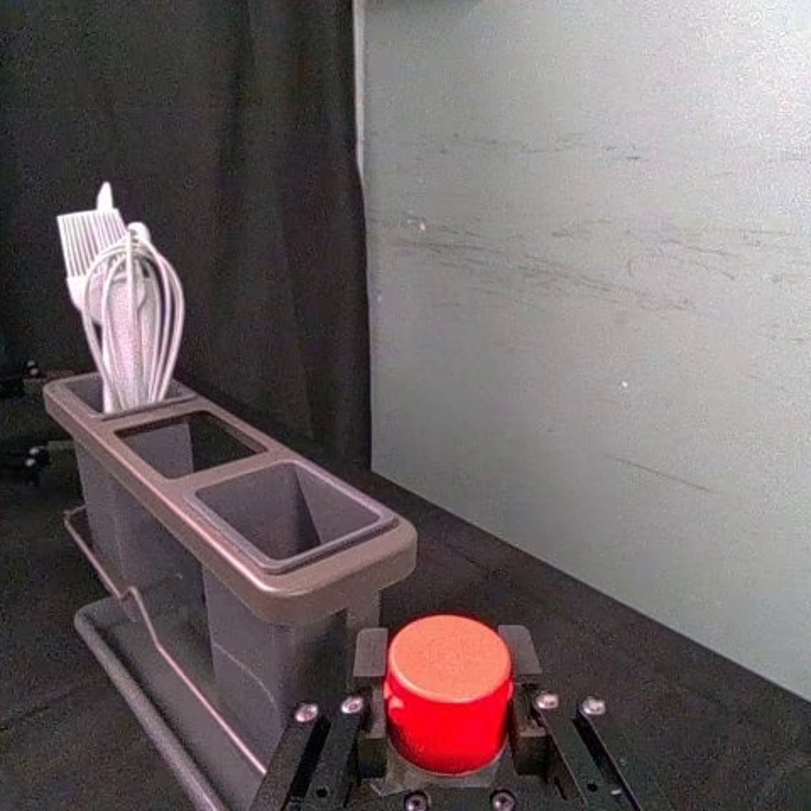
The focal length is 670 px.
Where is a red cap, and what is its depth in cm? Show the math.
Pixel: (450, 690)
Opposite edges: (384, 695), (512, 695)
Size in the image = 512 - 384 = 128 px
Physical size ~ 2.7 cm
Depth = focal length * physical size / size in the image = 670 * 2.7 / 128 = 14.1 cm
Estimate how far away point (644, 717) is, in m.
0.35
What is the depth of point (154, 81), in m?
0.82
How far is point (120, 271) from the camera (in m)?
0.31
